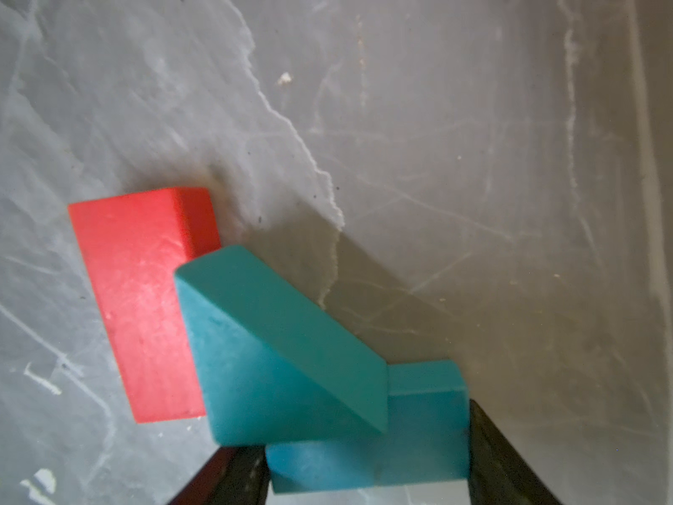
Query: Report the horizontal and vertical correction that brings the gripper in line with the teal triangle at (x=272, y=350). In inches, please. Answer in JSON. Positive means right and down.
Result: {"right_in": -0.7, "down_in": -1.7}
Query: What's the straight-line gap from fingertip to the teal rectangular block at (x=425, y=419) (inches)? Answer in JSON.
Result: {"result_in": 1.1}
